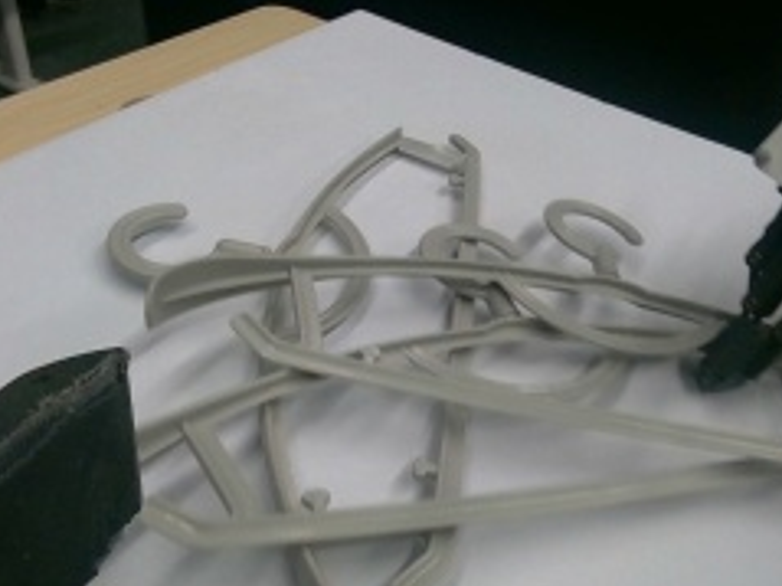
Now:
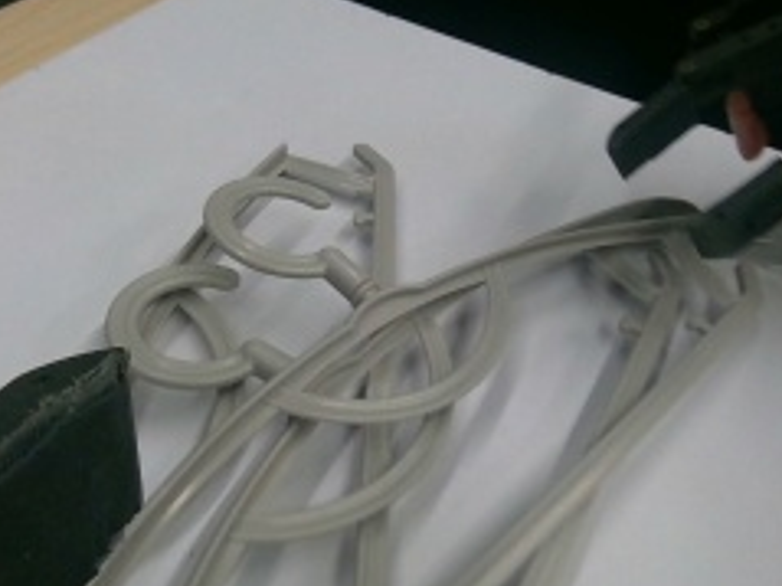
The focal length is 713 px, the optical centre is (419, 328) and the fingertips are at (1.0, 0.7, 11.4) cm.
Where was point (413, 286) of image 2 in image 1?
[492, 230]
